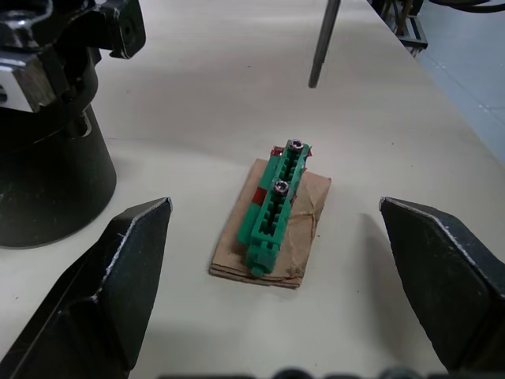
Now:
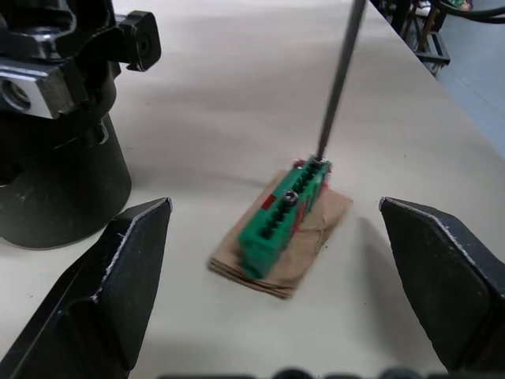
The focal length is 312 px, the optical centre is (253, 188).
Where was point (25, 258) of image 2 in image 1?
[7, 258]
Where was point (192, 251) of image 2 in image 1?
[184, 245]
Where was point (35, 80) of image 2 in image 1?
[11, 70]
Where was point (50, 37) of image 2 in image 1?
[26, 23]
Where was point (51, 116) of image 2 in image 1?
[31, 109]
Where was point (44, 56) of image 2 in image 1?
[20, 45]
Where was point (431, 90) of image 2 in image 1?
[415, 76]
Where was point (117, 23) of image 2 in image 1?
[98, 5]
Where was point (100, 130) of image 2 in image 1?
[83, 122]
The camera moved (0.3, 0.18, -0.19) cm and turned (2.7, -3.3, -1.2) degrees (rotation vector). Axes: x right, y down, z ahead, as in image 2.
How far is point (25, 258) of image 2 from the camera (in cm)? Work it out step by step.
Match in image 1: (7, 258)
Lens distortion: small
With the camera's turn undone = (7, 258) rotated by (-2.7, 3.3, 1.2) degrees = (31, 265)
Parallax in y = 265 - 258 = 7 px, too small to triangulate
Depth by eye ≈ 9.7 cm
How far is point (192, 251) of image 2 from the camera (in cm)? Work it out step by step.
Match in image 1: (184, 245)
Lens distortion: small
With the camera's turn undone = (184, 245) rotated by (-2.7, 3.3, 1.2) degrees = (201, 258)
Parallax in x = 201 - 192 = 9 px, too small to triangulate
Depth by eye ≈ 9.8 cm
